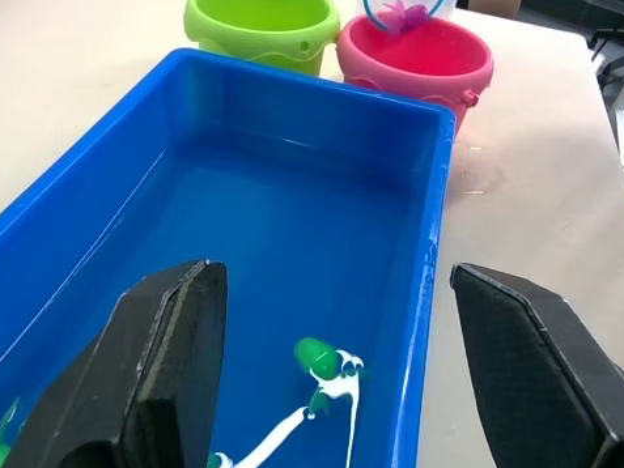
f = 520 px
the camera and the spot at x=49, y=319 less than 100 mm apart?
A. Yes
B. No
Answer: B
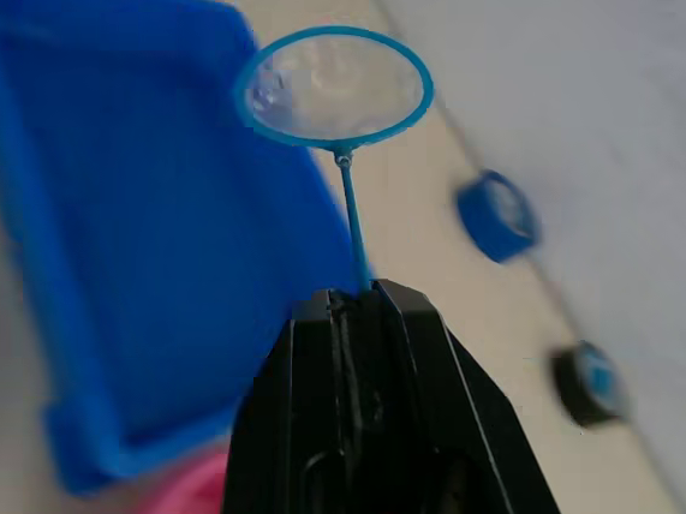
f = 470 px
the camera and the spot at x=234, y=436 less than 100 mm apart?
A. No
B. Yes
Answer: B
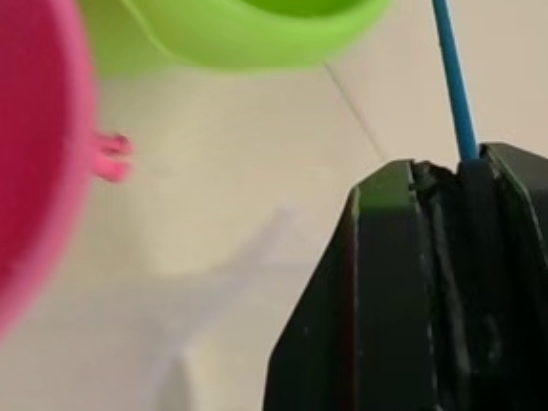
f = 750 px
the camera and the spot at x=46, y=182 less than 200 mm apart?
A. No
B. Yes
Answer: B
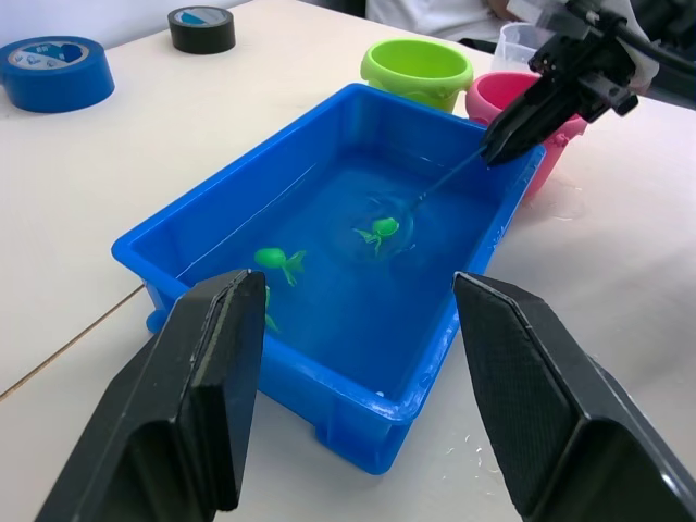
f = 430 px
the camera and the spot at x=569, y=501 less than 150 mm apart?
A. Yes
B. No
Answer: A
